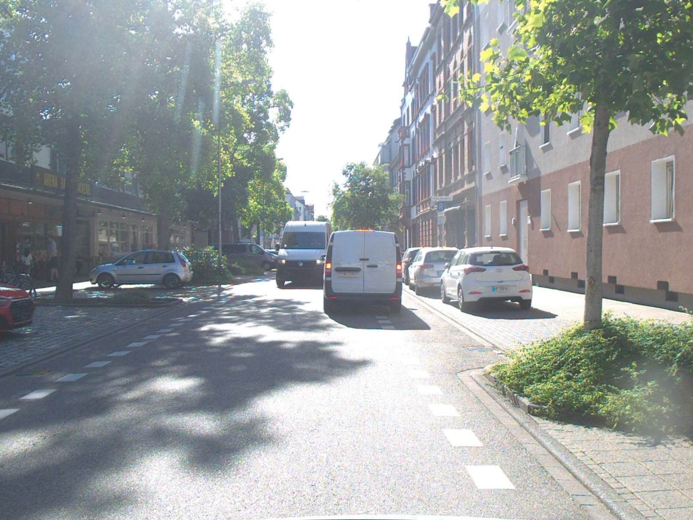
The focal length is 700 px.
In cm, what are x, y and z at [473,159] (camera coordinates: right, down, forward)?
(671, -506, 3686)

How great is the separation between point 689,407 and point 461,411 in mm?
2016

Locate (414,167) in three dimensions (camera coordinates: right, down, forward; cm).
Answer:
(611, -795, 6305)

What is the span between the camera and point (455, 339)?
481 inches

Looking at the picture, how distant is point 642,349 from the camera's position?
649 centimetres

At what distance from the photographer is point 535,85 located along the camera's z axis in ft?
22.9

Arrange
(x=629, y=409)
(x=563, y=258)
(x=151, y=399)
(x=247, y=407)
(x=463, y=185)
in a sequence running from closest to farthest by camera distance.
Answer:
(x=629, y=409) < (x=247, y=407) < (x=151, y=399) < (x=563, y=258) < (x=463, y=185)

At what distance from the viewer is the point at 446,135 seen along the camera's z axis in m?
44.4

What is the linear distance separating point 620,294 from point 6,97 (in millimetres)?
16931

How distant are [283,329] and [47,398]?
5.93 m

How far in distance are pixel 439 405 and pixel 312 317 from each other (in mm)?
8612

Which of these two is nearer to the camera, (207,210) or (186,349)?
(186,349)

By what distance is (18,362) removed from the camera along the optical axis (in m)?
10.2

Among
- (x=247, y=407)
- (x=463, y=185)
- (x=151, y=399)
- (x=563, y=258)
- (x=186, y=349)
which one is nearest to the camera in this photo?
(x=247, y=407)

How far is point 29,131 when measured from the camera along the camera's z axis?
19099 millimetres

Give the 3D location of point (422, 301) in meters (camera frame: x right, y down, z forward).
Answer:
(2.23, 1.18, 20.52)

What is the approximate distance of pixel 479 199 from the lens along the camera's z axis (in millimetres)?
34593

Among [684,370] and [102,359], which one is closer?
[684,370]

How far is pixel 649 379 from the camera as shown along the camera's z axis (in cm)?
638

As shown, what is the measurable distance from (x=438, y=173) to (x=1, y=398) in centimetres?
4165

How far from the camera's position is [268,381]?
8200 mm

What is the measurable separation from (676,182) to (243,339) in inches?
382

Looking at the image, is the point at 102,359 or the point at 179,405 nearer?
the point at 179,405
